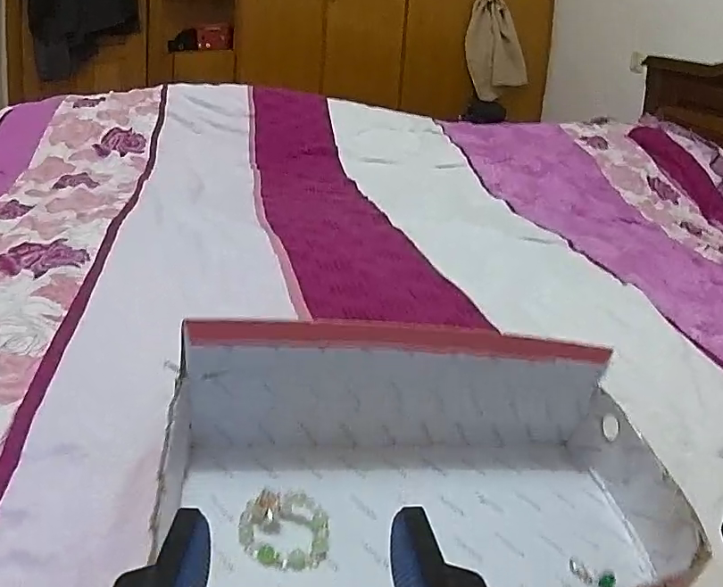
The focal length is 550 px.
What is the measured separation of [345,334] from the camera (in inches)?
11.95

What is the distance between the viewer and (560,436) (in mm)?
363

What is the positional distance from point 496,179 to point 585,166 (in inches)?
13.58

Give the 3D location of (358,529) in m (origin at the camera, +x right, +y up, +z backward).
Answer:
(0.000, -0.123, -0.270)

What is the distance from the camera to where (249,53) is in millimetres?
2382

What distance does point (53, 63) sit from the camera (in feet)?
8.282

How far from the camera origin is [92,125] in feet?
3.440

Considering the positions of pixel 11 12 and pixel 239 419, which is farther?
pixel 11 12

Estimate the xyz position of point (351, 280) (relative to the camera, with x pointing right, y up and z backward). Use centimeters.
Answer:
(-1.0, 1.4, -56.9)

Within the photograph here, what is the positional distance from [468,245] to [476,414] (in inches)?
16.44

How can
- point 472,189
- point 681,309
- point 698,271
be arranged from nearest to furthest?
1. point 681,309
2. point 698,271
3. point 472,189

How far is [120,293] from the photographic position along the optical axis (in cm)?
48.0

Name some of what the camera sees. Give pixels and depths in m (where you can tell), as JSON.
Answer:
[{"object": "bedspread", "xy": [142, 323], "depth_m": 0.433}, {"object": "green stone", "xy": [592, 573], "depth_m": 0.256}, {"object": "green-beaded bracelet", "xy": [286, 531]}]

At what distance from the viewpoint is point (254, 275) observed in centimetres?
54.9

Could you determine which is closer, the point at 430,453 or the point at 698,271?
the point at 430,453

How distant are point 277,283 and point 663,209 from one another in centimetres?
110.3

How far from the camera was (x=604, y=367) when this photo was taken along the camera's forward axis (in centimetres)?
33.2

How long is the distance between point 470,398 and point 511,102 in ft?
8.844
